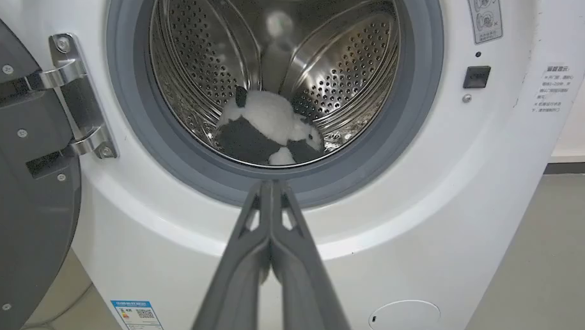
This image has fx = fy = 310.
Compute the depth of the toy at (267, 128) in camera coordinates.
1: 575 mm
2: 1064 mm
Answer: 1: 575 mm
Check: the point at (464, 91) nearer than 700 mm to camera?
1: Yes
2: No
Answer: 1: Yes
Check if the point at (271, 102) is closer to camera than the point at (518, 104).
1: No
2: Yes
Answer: 1: No
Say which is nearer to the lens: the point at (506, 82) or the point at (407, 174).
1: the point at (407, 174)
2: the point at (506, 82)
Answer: 2: the point at (506, 82)
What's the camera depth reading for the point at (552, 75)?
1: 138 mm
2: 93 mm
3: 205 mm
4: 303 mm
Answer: 4: 303 mm
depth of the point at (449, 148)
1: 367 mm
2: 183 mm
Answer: 1: 367 mm
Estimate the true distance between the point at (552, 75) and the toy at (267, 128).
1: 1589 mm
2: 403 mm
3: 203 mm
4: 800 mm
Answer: 2: 403 mm
